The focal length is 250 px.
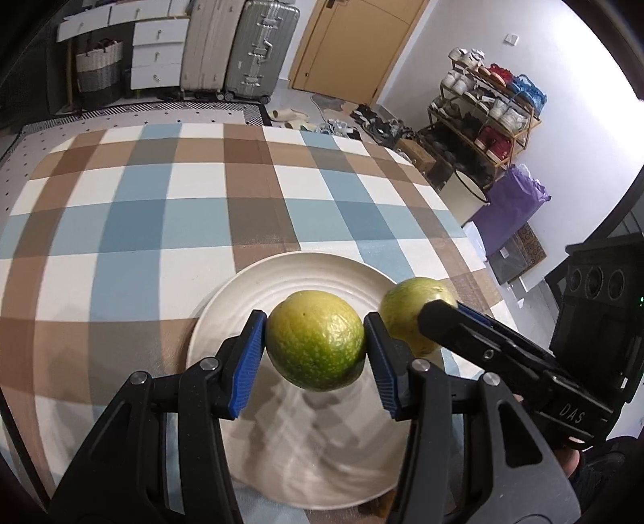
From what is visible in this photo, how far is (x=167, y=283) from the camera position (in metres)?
0.20

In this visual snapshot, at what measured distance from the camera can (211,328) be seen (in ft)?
0.56

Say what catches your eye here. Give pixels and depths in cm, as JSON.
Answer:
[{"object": "white plate", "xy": [242, 298], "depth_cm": 20.2}, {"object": "green fruit", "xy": [316, 341], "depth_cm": 9.1}]

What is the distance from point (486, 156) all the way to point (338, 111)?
4.656 feet

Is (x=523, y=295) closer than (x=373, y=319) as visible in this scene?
No

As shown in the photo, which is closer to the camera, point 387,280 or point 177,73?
point 387,280

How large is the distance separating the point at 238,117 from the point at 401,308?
1602 mm

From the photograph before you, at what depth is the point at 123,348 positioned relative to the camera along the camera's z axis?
148 mm

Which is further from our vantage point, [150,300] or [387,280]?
[387,280]

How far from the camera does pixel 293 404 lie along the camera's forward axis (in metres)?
0.17

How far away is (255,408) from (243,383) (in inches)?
4.72

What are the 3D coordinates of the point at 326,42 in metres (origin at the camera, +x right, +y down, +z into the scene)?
(0.110, -2.069, 1.797)

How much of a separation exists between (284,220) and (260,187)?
0.06 meters

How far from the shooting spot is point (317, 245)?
0.950 ft

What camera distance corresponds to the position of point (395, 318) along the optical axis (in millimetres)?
142

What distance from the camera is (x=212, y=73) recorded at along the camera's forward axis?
126.1cm

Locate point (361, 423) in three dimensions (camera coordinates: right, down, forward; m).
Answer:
(0.041, 0.150, 0.178)

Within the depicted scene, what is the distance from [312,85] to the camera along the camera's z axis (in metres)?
2.20
